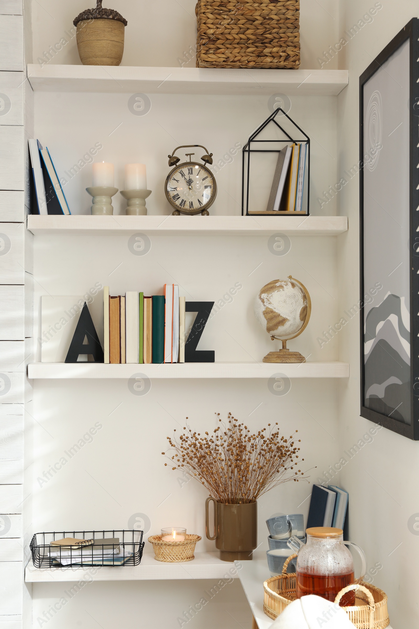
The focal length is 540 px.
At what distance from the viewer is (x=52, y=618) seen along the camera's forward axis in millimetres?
1878

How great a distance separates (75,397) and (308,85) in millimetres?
1361

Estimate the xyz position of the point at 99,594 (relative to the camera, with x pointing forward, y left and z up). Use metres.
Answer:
(1.90, 0.39, -0.98)

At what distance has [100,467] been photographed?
6.32 feet

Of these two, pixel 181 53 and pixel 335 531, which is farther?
pixel 181 53

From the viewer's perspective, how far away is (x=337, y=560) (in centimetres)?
123

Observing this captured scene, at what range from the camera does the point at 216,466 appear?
6.07 feet

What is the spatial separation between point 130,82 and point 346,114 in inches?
29.4

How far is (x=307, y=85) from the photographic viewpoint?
6.14 feet

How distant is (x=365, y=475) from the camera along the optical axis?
65.3 inches

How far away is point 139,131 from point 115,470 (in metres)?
1.22

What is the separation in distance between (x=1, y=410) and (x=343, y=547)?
113 centimetres

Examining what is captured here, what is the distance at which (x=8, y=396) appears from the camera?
1.76m

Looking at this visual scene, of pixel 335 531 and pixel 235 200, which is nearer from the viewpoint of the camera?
pixel 335 531

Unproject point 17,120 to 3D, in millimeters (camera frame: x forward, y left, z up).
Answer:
(1771, 628, 633)

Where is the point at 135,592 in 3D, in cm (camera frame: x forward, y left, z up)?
(191, 26, -98)

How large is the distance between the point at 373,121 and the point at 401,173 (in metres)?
0.30

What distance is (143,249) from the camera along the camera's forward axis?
1.95m

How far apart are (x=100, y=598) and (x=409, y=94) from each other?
184cm

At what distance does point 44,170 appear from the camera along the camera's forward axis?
1826 millimetres

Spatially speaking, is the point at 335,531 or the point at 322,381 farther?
the point at 322,381
